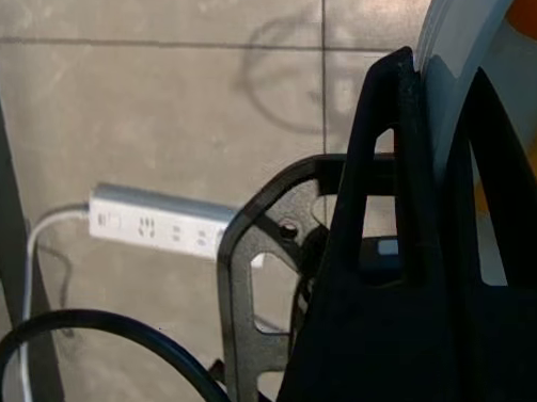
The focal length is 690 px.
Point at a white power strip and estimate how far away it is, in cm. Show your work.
Pixel: (162, 221)
Endpoints: (154, 248), (165, 194)
Apparent size = √((165 - 154)² + (248 - 194)²) = 55 px
True size ≈ 6.5 cm
Distance from the camera = focal length × true size / apparent size = 690 × 6.5 / 55 = 81.5 cm
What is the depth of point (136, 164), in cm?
81.6
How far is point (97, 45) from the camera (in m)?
0.76
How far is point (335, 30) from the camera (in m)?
0.74
